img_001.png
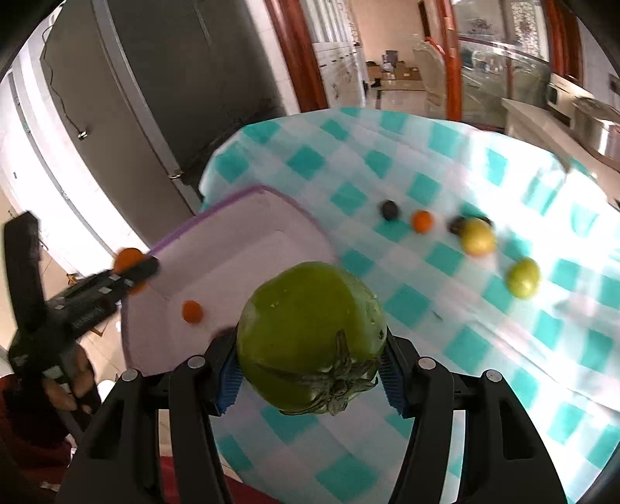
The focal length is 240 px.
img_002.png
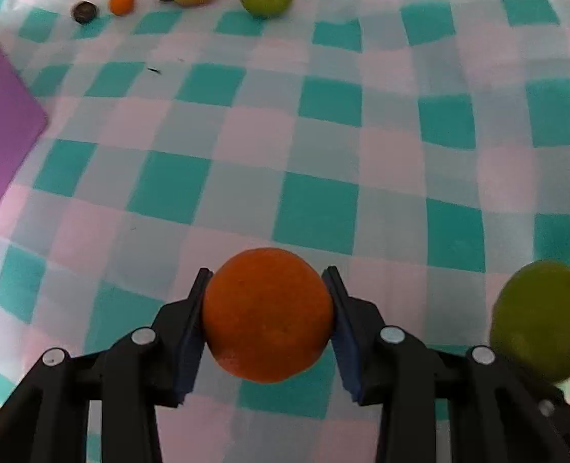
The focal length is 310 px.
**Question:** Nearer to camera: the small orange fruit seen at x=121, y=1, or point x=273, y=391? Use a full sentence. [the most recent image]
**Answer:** Of the small orange fruit seen at x=121, y=1 and point x=273, y=391, the camera is closer to point x=273, y=391.

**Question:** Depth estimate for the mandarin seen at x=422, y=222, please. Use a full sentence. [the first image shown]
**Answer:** The z-distance from the camera to the mandarin seen at x=422, y=222 is 38.3 centimetres.

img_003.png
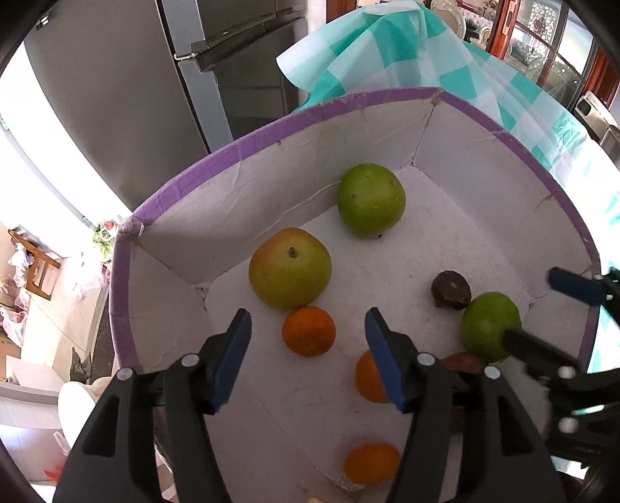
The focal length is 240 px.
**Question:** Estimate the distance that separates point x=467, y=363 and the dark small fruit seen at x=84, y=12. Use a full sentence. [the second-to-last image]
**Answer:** The dark small fruit seen at x=84, y=12 lies at a distance from point x=467, y=363 of about 53.4 centimetres.

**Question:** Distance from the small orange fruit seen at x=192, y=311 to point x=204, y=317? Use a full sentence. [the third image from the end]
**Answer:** A string stretched from point x=204, y=317 to the small orange fruit seen at x=192, y=311 would measure 2.8 centimetres.

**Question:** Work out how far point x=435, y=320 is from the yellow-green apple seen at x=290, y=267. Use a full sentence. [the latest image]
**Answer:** Point x=435, y=320 and the yellow-green apple seen at x=290, y=267 are 14.2 centimetres apart.

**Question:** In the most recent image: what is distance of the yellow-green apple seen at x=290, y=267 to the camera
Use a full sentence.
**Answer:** The yellow-green apple seen at x=290, y=267 lies at roughly 15.4 centimetres from the camera.

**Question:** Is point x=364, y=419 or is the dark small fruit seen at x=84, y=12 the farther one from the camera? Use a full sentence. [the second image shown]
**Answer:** Looking at point x=364, y=419 and the dark small fruit seen at x=84, y=12, the one further back is the dark small fruit seen at x=84, y=12.

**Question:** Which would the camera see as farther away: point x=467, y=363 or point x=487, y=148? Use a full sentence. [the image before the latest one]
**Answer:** Of point x=467, y=363 and point x=487, y=148, the more remote from the camera is point x=487, y=148.

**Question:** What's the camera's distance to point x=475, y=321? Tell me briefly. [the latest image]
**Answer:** The depth of point x=475, y=321 is 15.1 centimetres.

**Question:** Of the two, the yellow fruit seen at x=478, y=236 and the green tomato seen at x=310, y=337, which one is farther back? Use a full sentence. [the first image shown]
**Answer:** Checking the yellow fruit seen at x=478, y=236 against the green tomato seen at x=310, y=337, the farther from the camera turns out to be the yellow fruit.

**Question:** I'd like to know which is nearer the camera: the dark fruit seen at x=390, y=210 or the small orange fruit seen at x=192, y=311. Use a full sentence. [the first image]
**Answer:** Measured from the camera, the closer of the dark fruit seen at x=390, y=210 and the small orange fruit seen at x=192, y=311 is the small orange fruit.

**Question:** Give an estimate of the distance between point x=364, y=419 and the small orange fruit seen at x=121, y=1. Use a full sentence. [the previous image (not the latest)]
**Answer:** From point x=364, y=419 to the small orange fruit seen at x=121, y=1 it is 52.2 centimetres.

